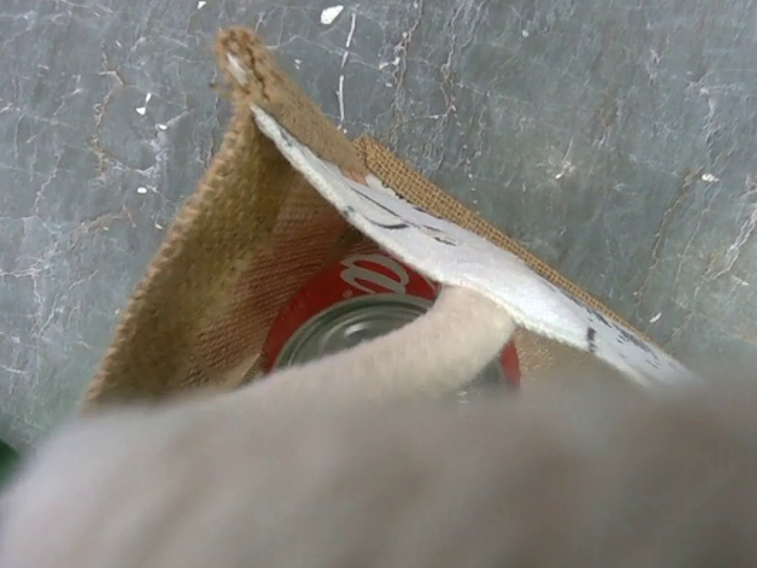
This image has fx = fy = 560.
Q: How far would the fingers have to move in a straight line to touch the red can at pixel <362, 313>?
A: About 4.0 centimetres
